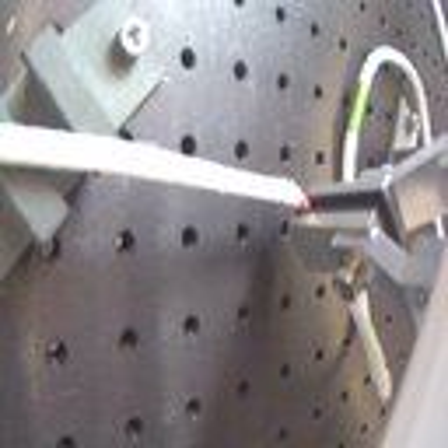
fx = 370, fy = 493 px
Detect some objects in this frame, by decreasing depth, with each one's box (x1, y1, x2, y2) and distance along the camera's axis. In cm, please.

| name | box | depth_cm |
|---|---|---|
| metal screw | [119, 18, 150, 60] | 11.1 |
| gray plastic bracket | [0, 0, 164, 280] | 7.9 |

